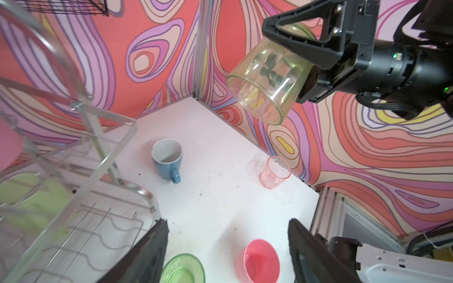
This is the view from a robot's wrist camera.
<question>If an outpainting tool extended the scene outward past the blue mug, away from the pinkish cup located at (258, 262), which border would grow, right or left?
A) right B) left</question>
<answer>B</answer>
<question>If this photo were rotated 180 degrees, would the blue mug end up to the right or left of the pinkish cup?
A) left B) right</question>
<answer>B</answer>
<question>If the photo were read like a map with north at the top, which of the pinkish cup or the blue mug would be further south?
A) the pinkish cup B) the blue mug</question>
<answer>A</answer>
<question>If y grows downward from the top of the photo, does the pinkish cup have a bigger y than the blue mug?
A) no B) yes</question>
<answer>B</answer>
